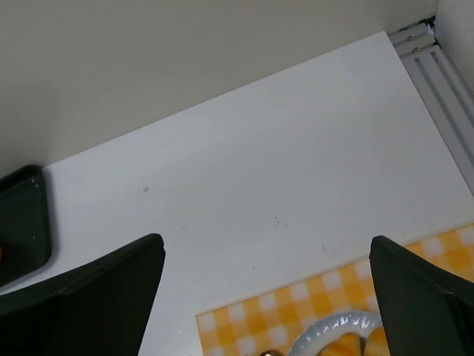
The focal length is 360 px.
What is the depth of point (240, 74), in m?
0.662
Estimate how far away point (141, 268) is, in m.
0.129
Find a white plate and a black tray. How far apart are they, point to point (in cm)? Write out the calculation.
White plate: at (329, 328), depth ≈ 47.7 cm
Black tray: at (12, 208), depth ≈ 74.1 cm
Difference across the image ≈ 63.9 cm
Depth difference = 74.1 - 47.7 = 26.4 cm
Distance = sqrt(difference across the image^2 + depth difference^2) = sqrt(63.9^2 + 26.4^2) = 69.1 cm
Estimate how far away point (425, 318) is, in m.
0.090
